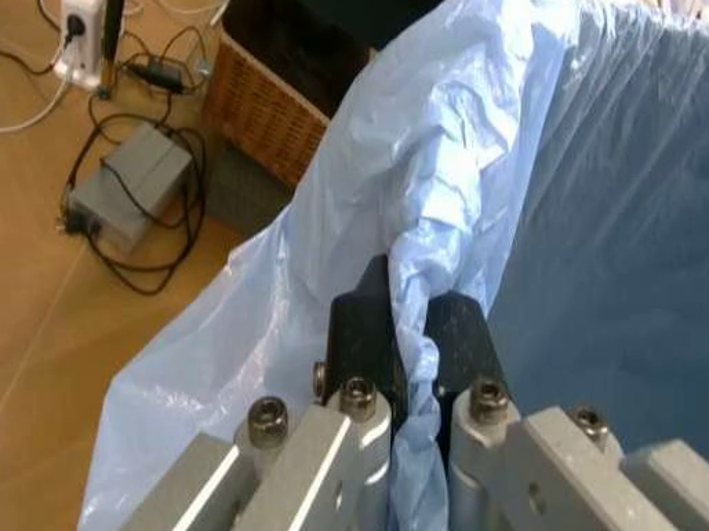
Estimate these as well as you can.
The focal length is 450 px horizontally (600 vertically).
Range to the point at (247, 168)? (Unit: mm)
1009 mm

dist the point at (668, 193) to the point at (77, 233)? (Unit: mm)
960 mm

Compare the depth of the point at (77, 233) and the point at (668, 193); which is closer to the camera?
the point at (668, 193)

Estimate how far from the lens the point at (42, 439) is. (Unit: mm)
679 mm

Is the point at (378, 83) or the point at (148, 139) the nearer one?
the point at (378, 83)

